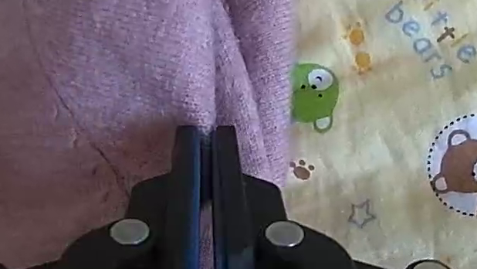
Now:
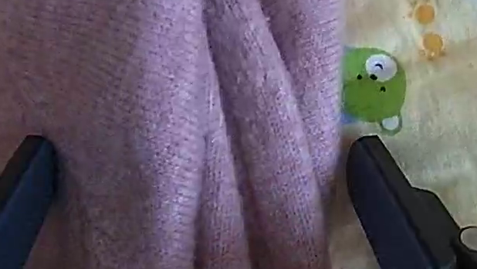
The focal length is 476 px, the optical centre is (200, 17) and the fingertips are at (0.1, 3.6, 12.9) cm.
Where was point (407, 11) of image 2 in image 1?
[343, 34]
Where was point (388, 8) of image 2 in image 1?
[327, 31]
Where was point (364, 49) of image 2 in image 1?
[308, 65]
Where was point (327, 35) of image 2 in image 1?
[280, 53]
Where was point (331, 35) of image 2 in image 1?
[283, 52]
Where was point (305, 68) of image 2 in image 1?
[262, 78]
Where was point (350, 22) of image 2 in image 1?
[298, 42]
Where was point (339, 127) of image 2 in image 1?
[288, 124]
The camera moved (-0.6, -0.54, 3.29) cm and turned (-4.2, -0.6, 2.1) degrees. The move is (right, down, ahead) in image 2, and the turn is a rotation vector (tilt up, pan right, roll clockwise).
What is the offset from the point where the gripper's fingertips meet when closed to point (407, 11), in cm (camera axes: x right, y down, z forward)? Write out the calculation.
Match in image 1: (343, 34)
Lens distortion: too large to triangulate
Depth by eye ≈ 11.2 cm
Right of the camera ≈ 5.2 cm
Down from the camera ≈ -0.2 cm
Offset = (right, down, depth) − fingertips = (5.2, -0.2, 11.2) − (0.1, 3.6, 12.9) = (5.1, -3.8, -1.7) cm
Would the fingertips close on that exact spot? no
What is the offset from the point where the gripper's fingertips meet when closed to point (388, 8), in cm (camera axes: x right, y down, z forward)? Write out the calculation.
Match in image 1: (327, 31)
Lens distortion: too large to triangulate
Depth by eye ≈ 11.5 cm
Right of the camera ≈ 4.8 cm
Down from the camera ≈ -0.2 cm
Offset = (right, down, depth) − fingertips = (4.8, -0.2, 11.5) − (0.1, 3.6, 12.9) = (4.7, -3.8, -1.4) cm
Would the fingertips close on that exact spot? no
